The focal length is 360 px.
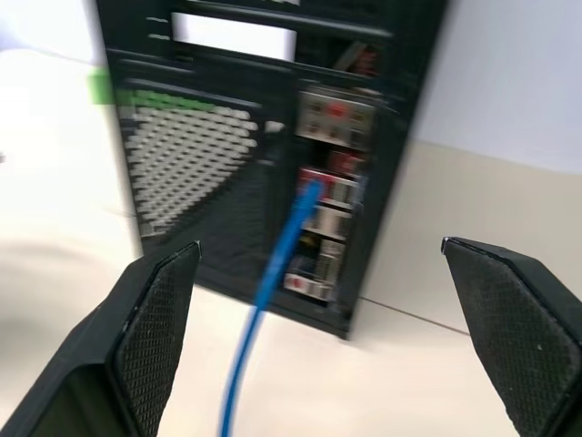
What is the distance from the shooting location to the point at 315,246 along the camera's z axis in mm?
240

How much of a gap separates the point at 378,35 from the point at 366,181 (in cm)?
7.5

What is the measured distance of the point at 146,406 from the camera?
0.067 metres

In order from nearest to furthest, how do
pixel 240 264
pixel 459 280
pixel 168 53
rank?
pixel 459 280 < pixel 168 53 < pixel 240 264

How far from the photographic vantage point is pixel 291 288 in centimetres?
26.9

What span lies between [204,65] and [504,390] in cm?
18.8

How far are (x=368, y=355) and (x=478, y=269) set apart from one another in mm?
198

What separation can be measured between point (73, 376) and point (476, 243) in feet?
0.299

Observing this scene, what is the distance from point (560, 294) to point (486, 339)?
0.021m

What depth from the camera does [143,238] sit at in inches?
11.67

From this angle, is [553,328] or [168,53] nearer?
[553,328]

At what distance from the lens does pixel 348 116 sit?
183 mm

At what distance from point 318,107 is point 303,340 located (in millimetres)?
171

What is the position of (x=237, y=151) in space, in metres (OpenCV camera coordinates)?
(-0.029, -0.041, 0.217)

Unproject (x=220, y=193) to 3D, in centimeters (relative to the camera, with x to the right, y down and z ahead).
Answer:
(-4.4, -1.7, 24.2)

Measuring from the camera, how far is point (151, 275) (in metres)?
0.074

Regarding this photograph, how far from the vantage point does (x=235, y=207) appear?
9.62 inches

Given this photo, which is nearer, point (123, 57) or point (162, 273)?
point (162, 273)

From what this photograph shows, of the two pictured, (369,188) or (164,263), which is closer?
(164,263)

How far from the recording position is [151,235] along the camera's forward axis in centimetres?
29.1

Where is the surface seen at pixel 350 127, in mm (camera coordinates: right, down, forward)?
(33, -47, 185)

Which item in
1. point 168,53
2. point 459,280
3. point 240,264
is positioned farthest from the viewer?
point 240,264

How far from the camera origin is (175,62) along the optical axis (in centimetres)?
19.6
